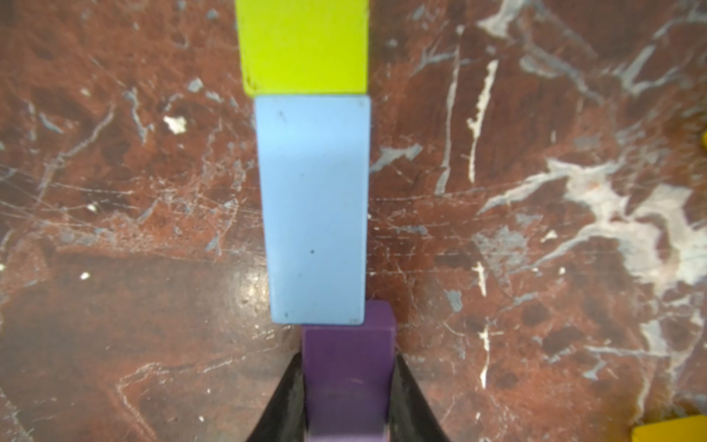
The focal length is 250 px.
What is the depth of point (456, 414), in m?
0.104
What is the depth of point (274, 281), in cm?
7.3
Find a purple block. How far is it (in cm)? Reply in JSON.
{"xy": [348, 382], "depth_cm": 8.1}
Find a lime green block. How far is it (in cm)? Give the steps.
Position in the image: (304, 46)
Endpoints: (239, 48), (368, 48)
Size in the image = 368 - 239 = 129 px
True size ≈ 3.0 cm
Distance from the camera = focal length * true size / size in the image = 250 * 3.0 / 129 = 5.8 cm
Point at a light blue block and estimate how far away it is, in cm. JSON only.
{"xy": [313, 210], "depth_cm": 6.7}
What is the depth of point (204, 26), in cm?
6.9
